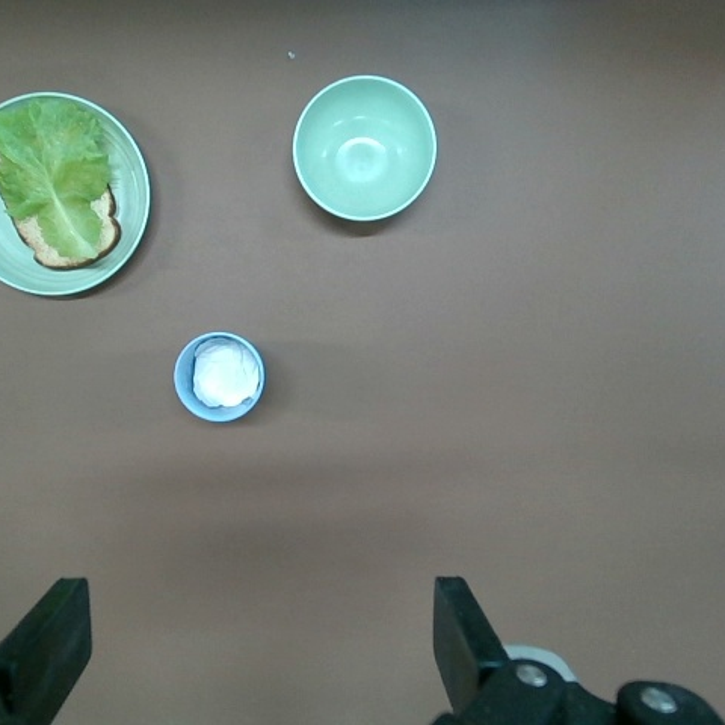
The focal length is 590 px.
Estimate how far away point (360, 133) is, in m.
0.58
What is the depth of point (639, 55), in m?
0.59
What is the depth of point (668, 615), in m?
0.63
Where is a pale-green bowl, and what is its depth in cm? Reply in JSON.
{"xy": [364, 139], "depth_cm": 58.4}
